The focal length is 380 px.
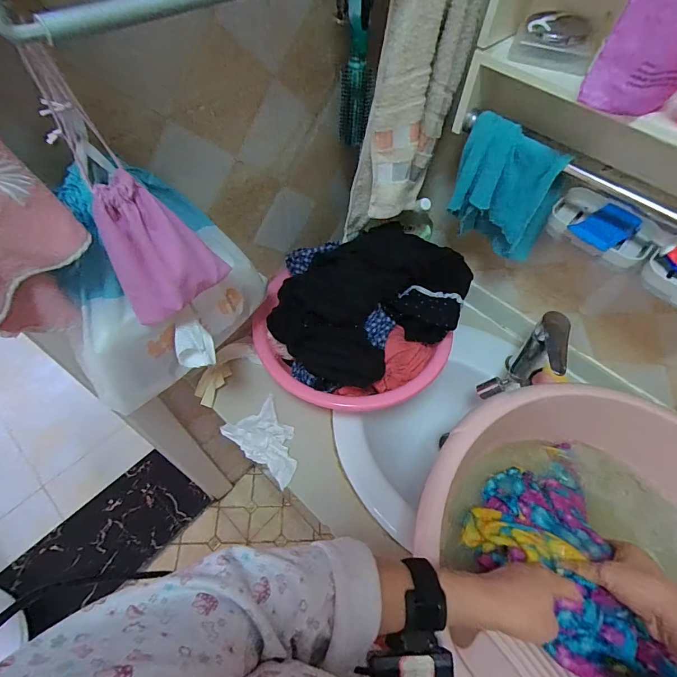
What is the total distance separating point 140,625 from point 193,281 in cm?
28.5

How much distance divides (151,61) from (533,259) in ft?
2.04

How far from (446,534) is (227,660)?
33.7 cm

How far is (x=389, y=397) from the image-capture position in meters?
0.61

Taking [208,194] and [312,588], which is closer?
[312,588]

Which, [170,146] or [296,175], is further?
[296,175]

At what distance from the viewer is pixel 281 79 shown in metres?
0.49

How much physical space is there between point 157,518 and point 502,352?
1.17 metres

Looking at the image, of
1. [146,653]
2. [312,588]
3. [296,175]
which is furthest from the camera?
[296,175]

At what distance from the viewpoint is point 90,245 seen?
0.34m

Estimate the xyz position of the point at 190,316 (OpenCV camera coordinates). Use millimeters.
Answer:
(-179, -27, 464)

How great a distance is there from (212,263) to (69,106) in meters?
0.17

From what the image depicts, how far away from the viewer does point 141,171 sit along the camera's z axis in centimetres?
35.8

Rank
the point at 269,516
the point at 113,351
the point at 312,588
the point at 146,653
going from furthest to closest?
the point at 269,516
the point at 113,351
the point at 312,588
the point at 146,653

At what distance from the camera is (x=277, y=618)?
27.8cm

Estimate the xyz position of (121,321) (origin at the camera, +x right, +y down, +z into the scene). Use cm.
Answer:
(-22.8, -1.7, 40.4)

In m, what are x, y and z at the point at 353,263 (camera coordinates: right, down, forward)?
(0.023, -0.116, 0.598)

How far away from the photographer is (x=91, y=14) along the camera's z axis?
0.22 m

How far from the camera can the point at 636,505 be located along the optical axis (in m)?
0.55

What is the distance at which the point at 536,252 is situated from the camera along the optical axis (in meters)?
0.67

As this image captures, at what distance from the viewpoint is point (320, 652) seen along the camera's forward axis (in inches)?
11.39

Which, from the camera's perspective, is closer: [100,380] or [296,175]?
[100,380]

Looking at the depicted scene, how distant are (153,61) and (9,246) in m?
0.21
